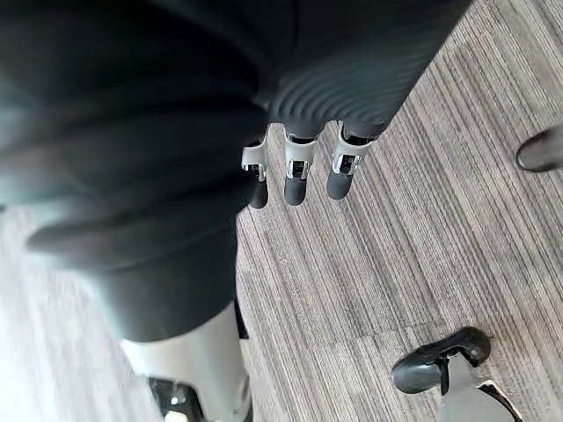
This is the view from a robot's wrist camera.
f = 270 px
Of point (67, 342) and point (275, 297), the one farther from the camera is point (67, 342).
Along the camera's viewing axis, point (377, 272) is 57.8 cm out.
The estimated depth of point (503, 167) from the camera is 48.2 cm.
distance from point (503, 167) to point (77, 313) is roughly 147.1 cm
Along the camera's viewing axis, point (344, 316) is 61.5 cm out.
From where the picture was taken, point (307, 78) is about 6.8 cm away.
